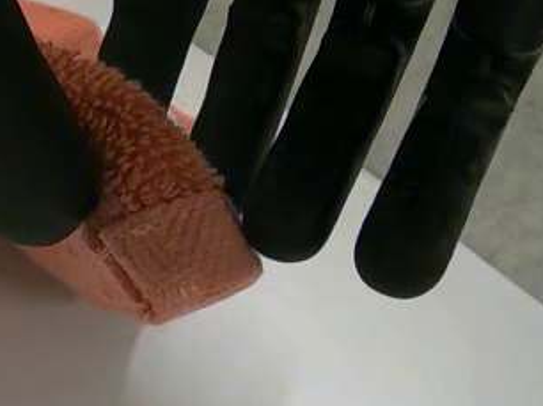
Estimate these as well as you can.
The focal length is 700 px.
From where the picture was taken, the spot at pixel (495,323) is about 524 mm away.
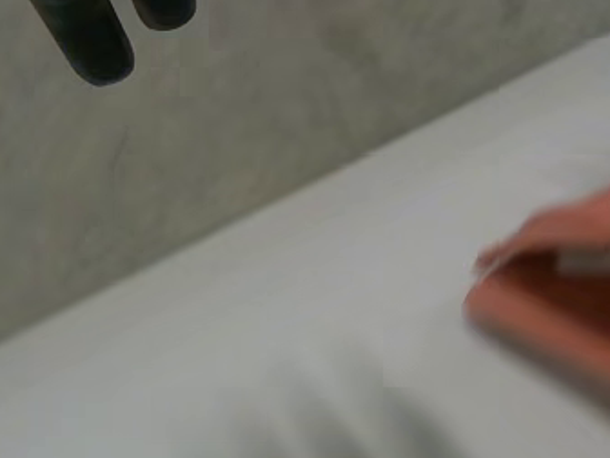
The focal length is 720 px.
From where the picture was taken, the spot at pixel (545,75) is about 707 mm away.
